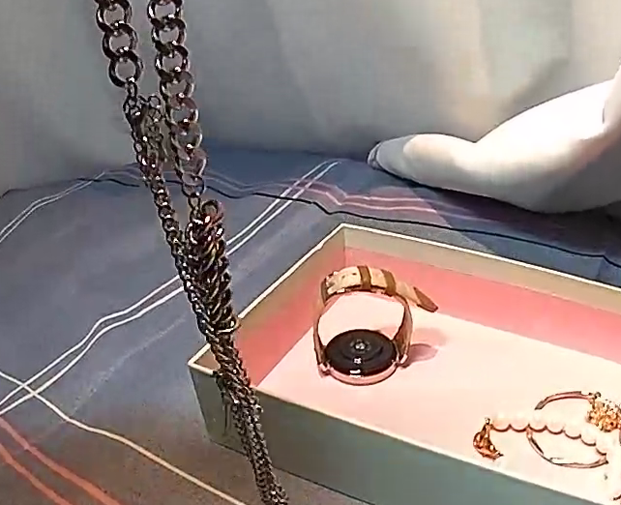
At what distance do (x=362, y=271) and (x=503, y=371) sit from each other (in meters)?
0.096

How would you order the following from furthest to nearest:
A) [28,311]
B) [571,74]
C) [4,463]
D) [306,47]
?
[306,47]
[28,311]
[571,74]
[4,463]

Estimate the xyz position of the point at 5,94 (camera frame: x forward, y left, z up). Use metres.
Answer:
(0.620, 0.356, 0.201)

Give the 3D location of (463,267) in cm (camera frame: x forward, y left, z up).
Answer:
(33.3, -8.7, -0.7)

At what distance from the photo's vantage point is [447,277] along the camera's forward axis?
34.2 cm

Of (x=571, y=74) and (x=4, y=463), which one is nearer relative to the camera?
(x=4, y=463)

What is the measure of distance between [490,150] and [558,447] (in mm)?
209

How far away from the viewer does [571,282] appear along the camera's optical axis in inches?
11.78

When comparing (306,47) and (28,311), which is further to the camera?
(306,47)

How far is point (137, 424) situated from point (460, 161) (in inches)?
10.82

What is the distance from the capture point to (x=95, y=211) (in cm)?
60.2

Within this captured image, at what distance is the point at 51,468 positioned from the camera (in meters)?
0.275

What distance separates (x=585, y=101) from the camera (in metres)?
0.323

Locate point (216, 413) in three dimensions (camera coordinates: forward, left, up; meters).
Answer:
(0.266, 0.044, -0.073)

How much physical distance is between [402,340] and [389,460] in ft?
0.346

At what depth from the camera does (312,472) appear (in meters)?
0.249

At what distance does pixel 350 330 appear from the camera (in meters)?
0.352

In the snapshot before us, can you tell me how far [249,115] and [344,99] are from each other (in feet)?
0.395

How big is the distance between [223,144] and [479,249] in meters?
0.368

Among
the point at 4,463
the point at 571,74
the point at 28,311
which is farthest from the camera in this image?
the point at 28,311

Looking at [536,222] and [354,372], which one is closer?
[354,372]

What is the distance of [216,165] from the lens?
2.114 ft

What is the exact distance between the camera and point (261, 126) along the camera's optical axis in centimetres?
62.8
